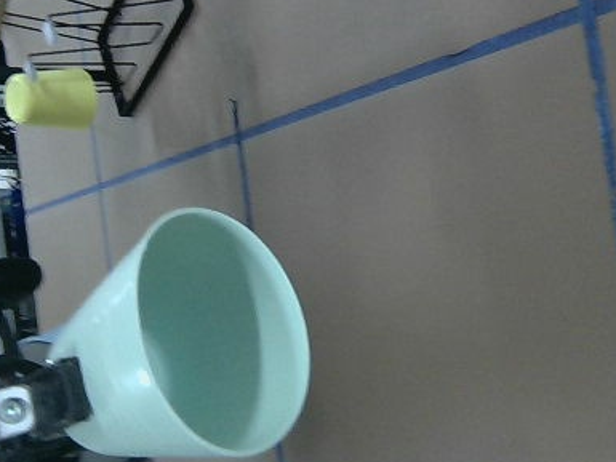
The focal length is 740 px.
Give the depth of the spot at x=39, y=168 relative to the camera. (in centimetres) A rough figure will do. Somewhere near 130 centimetres.
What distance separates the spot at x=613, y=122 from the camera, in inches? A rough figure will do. I'd estimate 17 inches.
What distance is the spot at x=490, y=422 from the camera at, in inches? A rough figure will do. Roughly 21 inches from the viewpoint.
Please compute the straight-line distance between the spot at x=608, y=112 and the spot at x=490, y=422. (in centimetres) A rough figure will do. That's roughly 23 centimetres.
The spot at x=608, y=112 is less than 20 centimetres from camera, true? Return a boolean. false
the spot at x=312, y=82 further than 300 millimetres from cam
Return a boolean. true
